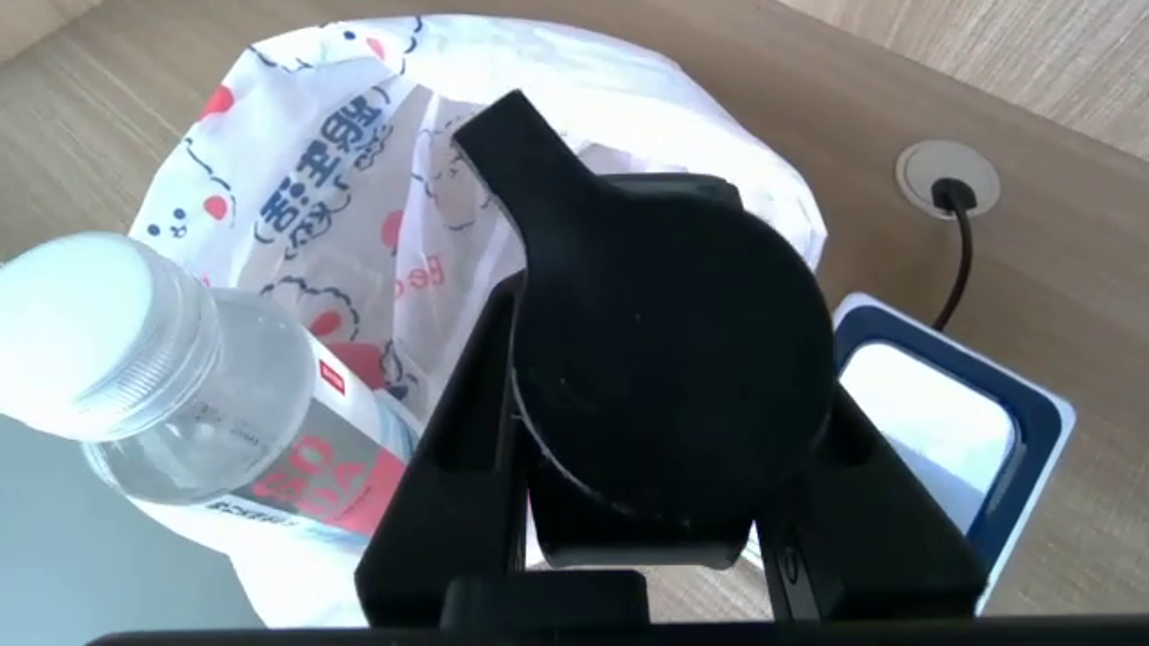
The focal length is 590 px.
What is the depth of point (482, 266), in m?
0.337
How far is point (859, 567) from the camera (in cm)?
7.0
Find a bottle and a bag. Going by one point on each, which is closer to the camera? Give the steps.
Bottle: at (162, 368), depth ≈ 11.5 cm
Bag: at (316, 207), depth ≈ 33.8 cm
Depths: 11.5 < 33.8
Closer: bottle
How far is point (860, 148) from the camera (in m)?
0.369
